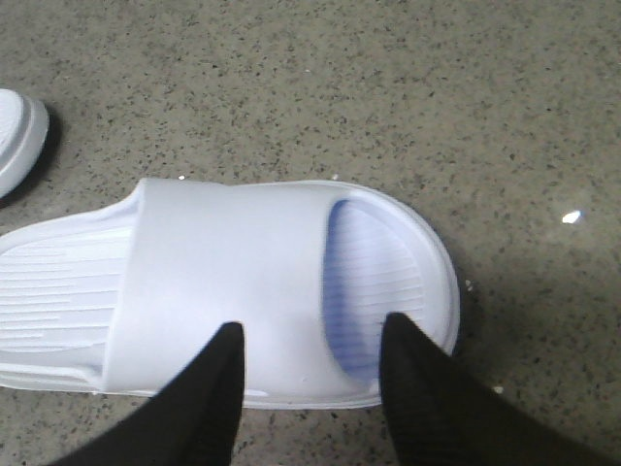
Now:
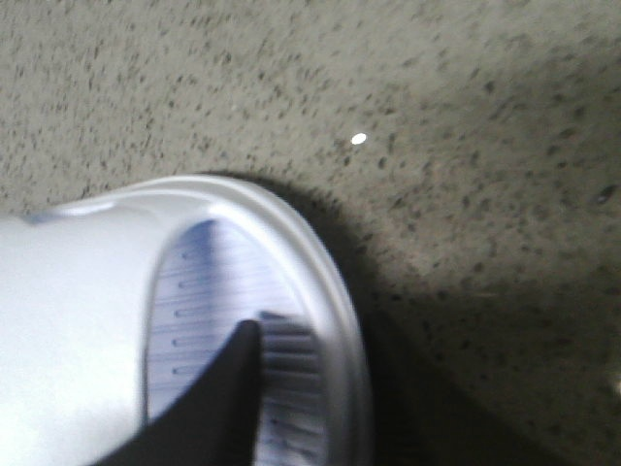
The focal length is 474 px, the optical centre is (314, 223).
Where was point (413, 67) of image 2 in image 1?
[466, 141]
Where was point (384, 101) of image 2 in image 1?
[447, 156]
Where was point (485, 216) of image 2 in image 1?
[508, 222]
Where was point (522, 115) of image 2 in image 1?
[529, 172]
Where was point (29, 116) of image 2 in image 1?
[172, 137]
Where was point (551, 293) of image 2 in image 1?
[545, 264]
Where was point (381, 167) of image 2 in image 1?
[444, 191]
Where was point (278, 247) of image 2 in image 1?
[399, 213]
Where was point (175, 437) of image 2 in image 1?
on the gripper
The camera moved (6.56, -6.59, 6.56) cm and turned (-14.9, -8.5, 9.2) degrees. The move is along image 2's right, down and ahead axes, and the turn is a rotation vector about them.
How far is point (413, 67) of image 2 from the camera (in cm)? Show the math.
Match in image 1: (466, 141)
Lens distortion: small
Corrected for the turn = (466, 141) rotated by (14.9, 8.5, -9.2) degrees = (538, -39)
Disparity in x = 538 − 413 = 125 px
Pixels from centre = 538 − 314 = 224 px
Depth = (focal length × move right − pixels from centre × move ahead) / disparity = (474 × 6.56 − 224 × 6.56) / 125 = (3109.44 − 1469.44) / 125 = 1640 / 125 = 13.1 cm
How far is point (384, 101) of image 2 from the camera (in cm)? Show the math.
Match in image 1: (447, 156)
Lens distortion: small
Corrected for the turn = (447, 156) rotated by (14.9, 8.5, -9.2) degrees = (517, -16)
Disparity in x = 517 − 384 = 133 px
Pixels from centre = 517 − 314 = 203 px
Depth = (focal length × move right − pixels from centre × move ahead) / disparity = (474 × 6.56 − 203 × 6.56) / 133 = (3109.44 − 1331.68) / 133 = 1777.76 / 133 = 13.4 cm
